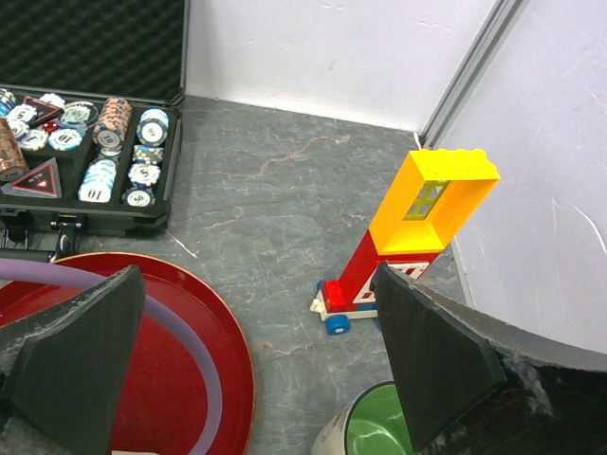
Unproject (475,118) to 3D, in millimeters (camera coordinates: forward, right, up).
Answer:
(675, 269, 173)

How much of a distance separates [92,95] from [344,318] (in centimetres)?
46.3

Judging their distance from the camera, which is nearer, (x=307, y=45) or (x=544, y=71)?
(x=544, y=71)

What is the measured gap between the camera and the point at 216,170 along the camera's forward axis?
596mm

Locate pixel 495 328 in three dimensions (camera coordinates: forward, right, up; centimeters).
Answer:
(9.2, 4.1, -2.2)

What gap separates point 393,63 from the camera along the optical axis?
69.1 cm

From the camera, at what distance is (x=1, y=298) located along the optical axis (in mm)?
389

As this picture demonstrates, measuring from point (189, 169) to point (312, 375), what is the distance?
0.33 meters

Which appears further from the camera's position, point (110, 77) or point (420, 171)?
point (110, 77)

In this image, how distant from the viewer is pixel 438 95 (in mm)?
737

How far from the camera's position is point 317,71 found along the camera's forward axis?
0.70 metres

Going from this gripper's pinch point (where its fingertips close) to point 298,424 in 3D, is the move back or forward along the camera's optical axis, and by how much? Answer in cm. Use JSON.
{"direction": "forward", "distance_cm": 25.6}

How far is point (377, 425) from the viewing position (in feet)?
1.33

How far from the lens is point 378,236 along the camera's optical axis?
375 millimetres

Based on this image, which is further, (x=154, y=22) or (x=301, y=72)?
(x=301, y=72)

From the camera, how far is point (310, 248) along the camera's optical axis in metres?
0.55

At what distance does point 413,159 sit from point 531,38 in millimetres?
389

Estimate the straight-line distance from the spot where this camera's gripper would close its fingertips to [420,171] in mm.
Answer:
198

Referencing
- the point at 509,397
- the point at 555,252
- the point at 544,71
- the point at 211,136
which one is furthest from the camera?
the point at 211,136

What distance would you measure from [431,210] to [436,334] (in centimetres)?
29.1

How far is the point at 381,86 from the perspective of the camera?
0.72 metres

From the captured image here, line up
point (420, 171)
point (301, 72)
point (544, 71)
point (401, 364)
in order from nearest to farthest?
point (401, 364) < point (420, 171) < point (544, 71) < point (301, 72)

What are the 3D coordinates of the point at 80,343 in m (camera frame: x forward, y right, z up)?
(0.092, -0.053, -0.028)

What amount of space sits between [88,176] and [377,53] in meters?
0.48

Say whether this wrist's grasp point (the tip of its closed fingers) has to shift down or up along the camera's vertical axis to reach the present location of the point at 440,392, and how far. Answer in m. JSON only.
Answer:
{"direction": "down", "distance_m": 0.022}

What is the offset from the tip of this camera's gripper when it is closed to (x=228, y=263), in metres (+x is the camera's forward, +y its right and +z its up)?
(0.353, -0.077, -0.027)

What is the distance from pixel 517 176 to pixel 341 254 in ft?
0.81
